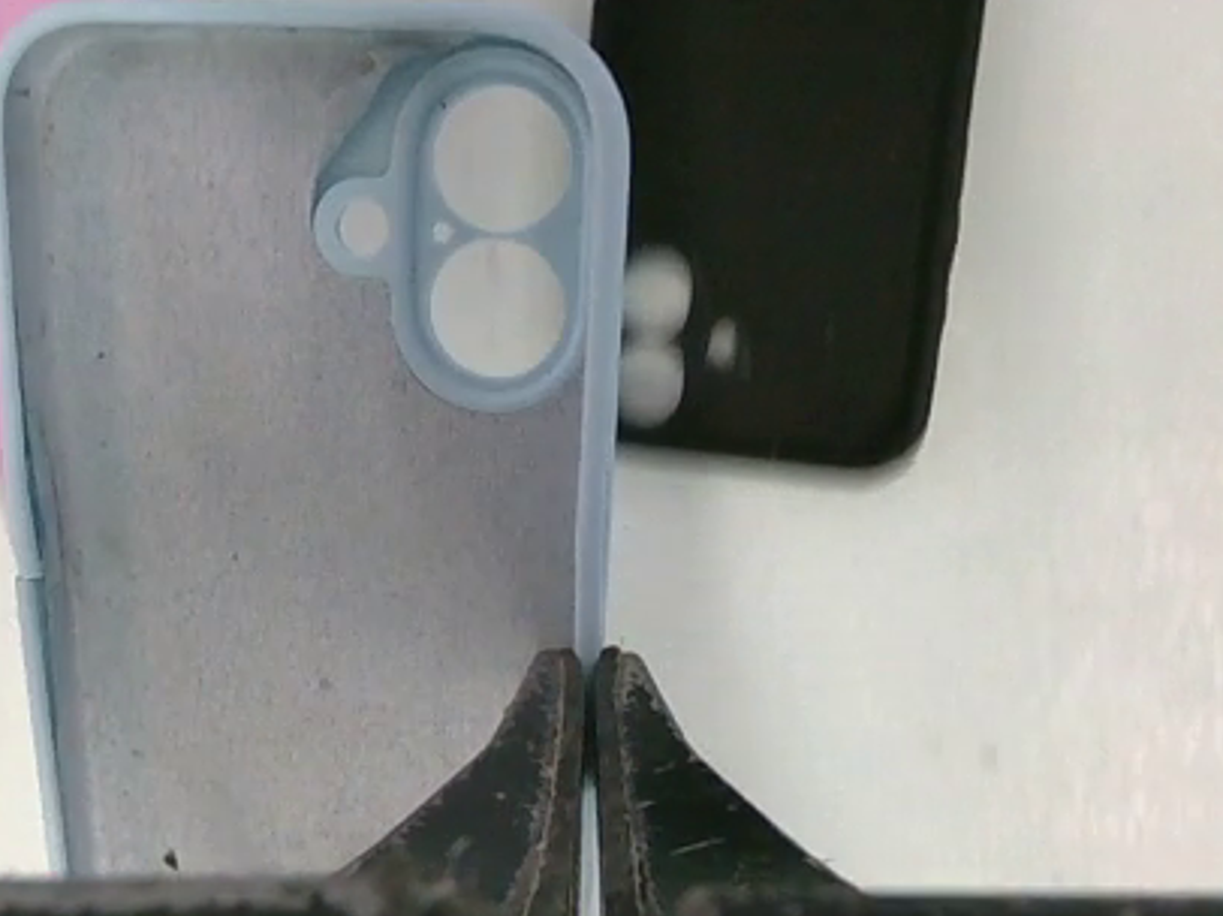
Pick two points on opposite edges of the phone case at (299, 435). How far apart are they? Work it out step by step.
True size ≈ 7.9 cm
Opposite edges: (7, 435), (613, 435)
Apparent size = 613 - 7 = 606 px
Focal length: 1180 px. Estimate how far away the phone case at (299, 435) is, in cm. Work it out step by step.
Distance = focal length × true size / apparent size = 1180 × 7.9 / 606 = 15.4 cm
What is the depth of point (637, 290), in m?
0.247
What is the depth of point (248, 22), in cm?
14.0
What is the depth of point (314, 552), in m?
0.154
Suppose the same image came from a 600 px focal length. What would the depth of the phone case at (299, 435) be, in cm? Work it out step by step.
Distance = focal length × true size / apparent size = 600 × 7.9 / 606 = 7.8 cm
